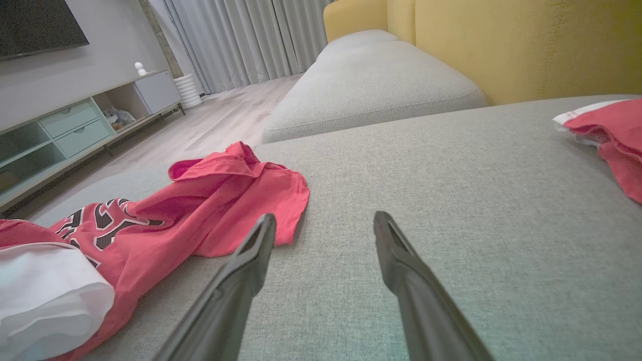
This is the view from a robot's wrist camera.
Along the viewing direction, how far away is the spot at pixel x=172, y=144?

around 1968 mm

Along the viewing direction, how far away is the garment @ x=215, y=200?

around 210 mm

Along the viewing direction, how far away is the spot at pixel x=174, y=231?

around 195 mm

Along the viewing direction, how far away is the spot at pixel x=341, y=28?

around 2466 mm

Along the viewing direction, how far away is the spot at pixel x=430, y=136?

around 296 mm

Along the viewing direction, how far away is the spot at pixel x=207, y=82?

around 3591 mm

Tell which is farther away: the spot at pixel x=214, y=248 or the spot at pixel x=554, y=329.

the spot at pixel x=214, y=248

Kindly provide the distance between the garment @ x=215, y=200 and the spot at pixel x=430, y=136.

around 249 mm

